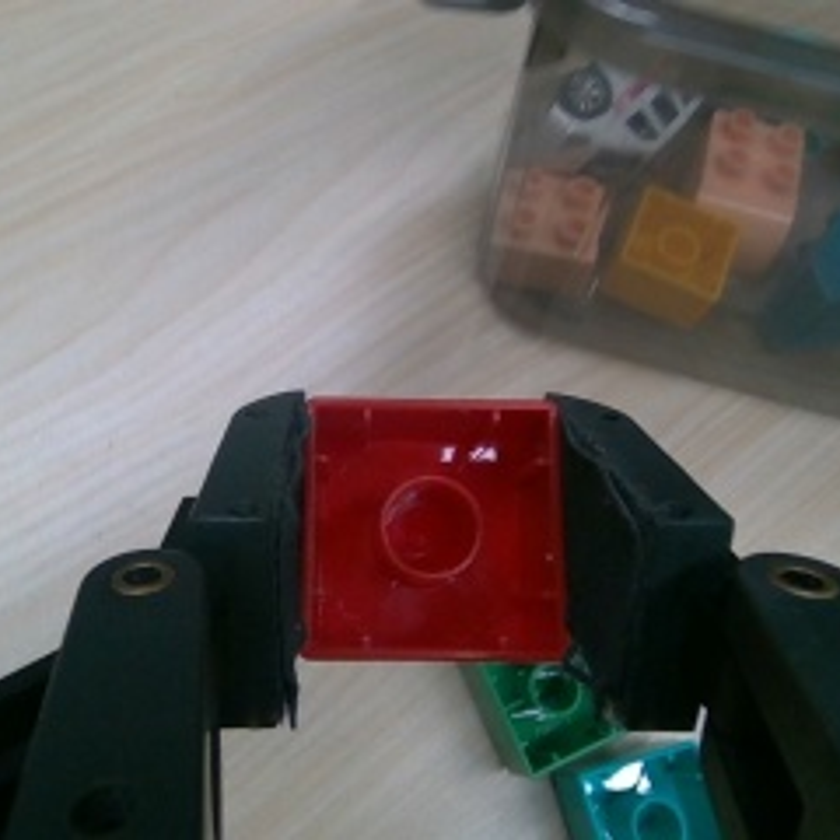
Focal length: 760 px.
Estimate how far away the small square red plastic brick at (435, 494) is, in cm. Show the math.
Real span ~ 3.1 cm
Opposite edges: (435, 404), (435, 659)
Apparent span = 659 - 404 = 255 px
Depth = focal length * real span / apparent span = 760 * 3.1 / 255 = 9.2 cm
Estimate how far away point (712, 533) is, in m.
0.074
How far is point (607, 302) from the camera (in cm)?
21.7
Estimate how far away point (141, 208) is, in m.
0.258
